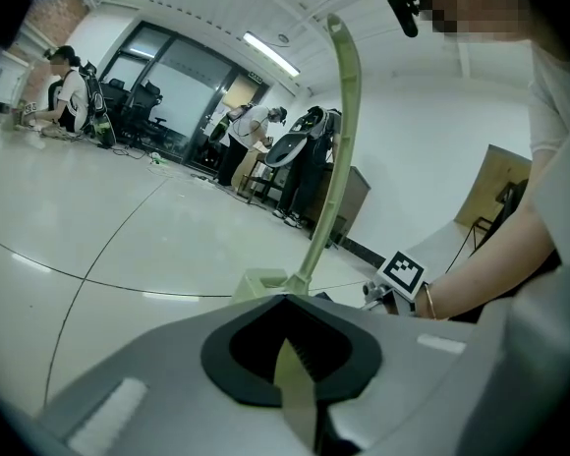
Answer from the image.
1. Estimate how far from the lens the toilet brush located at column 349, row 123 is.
Its depth is about 12.6 centimeters.
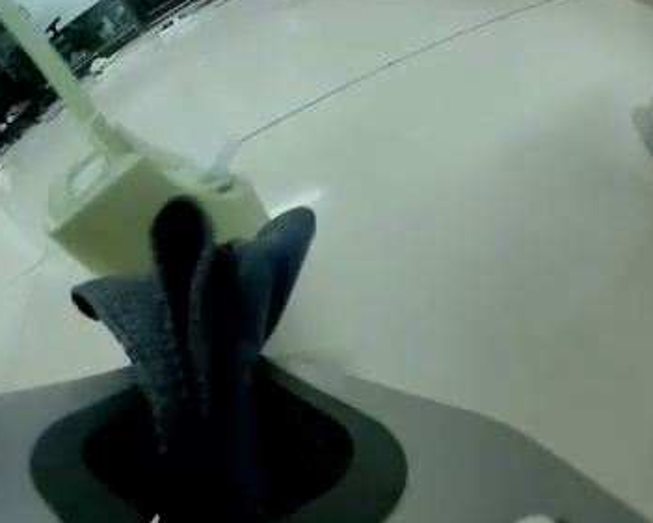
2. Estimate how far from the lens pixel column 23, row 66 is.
Its depth is about 101.5 centimeters.
